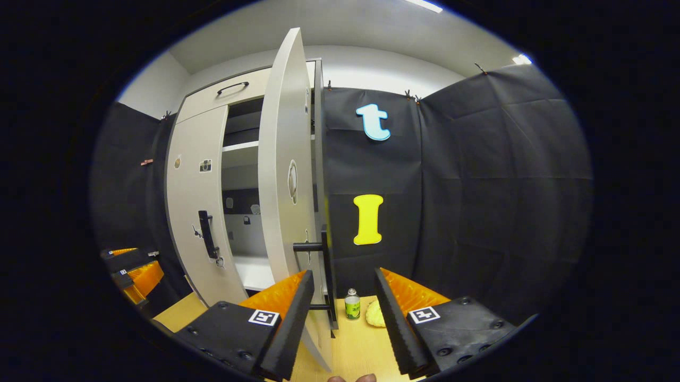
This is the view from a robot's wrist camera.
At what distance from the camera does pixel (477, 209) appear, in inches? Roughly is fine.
Maybe 22 inches.
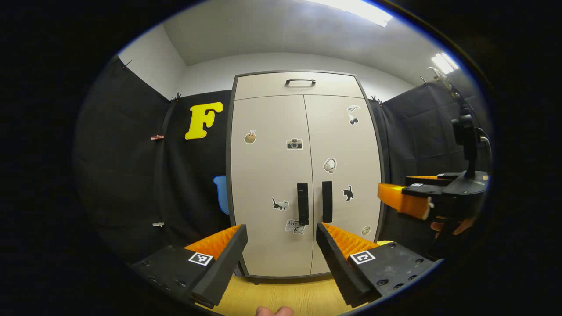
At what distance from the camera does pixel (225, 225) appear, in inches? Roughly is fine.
Maybe 31 inches.
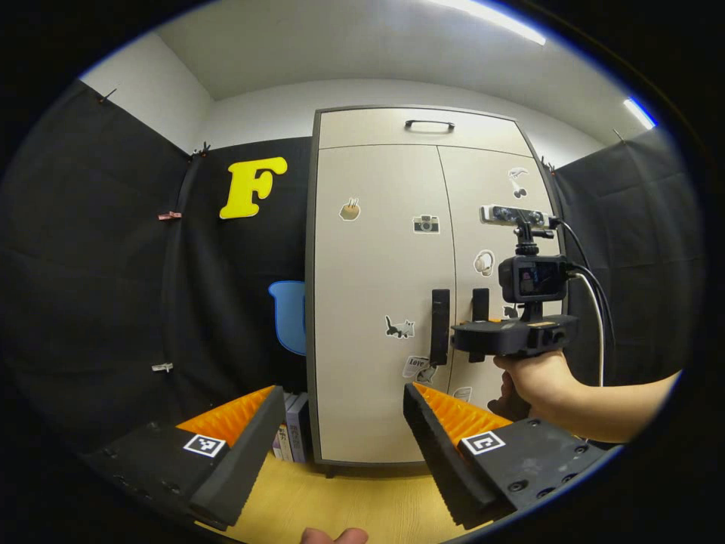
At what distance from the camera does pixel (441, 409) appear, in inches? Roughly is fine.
Maybe 4 inches.
